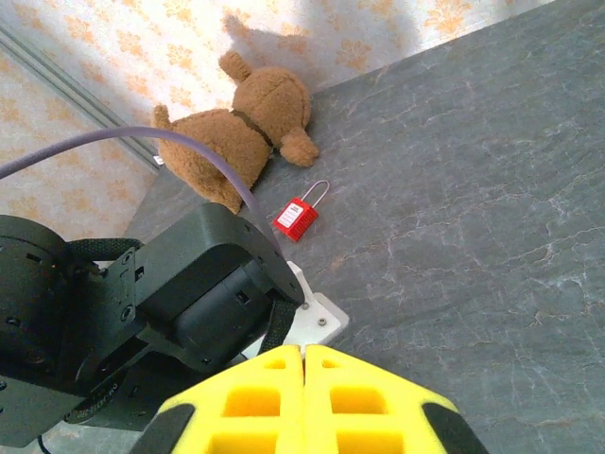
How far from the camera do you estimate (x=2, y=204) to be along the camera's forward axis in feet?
2.185

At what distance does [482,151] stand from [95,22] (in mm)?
665

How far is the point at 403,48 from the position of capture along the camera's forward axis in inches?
21.25

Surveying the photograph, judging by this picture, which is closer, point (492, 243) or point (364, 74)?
point (492, 243)

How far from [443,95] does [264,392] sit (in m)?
0.464

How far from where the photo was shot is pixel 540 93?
1.231 feet

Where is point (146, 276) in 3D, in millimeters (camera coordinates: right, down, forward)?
(-72, 24, 166)

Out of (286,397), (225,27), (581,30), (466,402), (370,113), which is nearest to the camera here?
(286,397)

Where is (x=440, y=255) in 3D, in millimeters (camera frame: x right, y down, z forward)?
(123, 29, 337)

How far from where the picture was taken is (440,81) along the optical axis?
474mm

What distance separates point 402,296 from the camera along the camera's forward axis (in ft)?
1.100

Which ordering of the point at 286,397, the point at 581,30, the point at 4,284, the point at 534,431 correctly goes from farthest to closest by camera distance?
the point at 581,30 → the point at 534,431 → the point at 4,284 → the point at 286,397

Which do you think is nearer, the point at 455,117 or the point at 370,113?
the point at 455,117

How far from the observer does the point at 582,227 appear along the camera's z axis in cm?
28.2

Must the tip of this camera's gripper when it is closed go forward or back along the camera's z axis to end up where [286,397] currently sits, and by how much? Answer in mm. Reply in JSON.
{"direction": "back", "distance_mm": 26}

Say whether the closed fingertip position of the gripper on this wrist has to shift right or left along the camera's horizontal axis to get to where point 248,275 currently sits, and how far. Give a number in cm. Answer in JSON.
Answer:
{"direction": "left", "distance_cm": 2.7}

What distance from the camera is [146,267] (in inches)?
6.72

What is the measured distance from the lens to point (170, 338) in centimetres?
16.6

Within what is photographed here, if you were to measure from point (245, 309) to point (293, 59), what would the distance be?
0.529m

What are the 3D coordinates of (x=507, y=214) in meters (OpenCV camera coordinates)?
(0.176, -0.009, 0.323)

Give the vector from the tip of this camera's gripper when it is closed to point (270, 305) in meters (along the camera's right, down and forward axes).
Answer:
(-0.017, 0.003, 0.081)

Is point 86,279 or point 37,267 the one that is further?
point 86,279

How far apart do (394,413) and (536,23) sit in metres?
0.528

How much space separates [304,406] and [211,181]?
47.7cm

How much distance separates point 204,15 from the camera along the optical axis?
57.4cm

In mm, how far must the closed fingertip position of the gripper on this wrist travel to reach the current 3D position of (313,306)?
174
